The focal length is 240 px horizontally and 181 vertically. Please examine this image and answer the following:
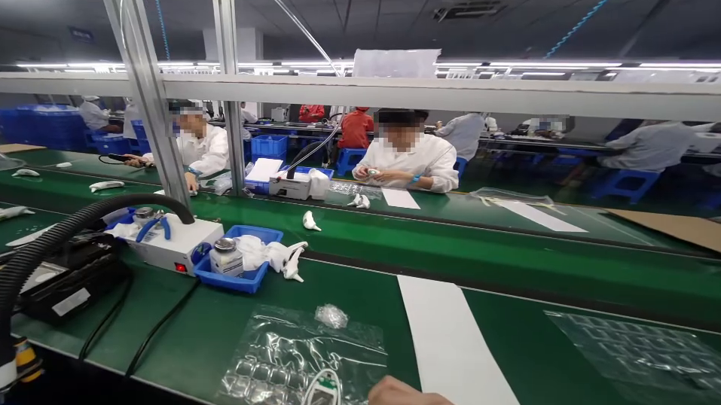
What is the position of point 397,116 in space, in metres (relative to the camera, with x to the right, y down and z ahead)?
(0.136, -0.473, 1.074)

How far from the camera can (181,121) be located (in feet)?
3.576

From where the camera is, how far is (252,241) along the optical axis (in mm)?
550

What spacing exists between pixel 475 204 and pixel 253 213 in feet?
3.208

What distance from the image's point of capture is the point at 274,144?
10.152 ft

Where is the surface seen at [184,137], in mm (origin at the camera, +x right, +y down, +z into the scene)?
(-996, -507, 1141)

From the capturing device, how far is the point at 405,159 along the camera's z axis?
1275 millimetres

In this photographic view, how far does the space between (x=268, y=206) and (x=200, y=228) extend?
0.454 metres

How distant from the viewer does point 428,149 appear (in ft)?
4.015

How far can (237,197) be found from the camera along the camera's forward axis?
86.7 centimetres

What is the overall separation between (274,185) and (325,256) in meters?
0.459

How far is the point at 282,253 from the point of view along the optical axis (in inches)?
20.19

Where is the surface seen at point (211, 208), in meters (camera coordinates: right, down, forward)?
(-0.950, 0.053, 1.328)

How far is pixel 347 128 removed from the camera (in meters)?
3.366

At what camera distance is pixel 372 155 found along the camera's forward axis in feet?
4.528

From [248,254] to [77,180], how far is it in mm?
1191
